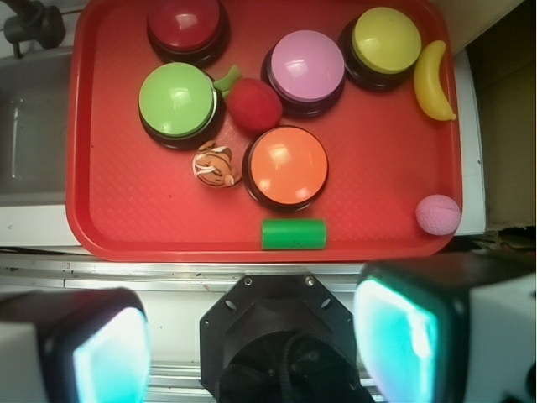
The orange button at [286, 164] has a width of 7.2 centimetres.
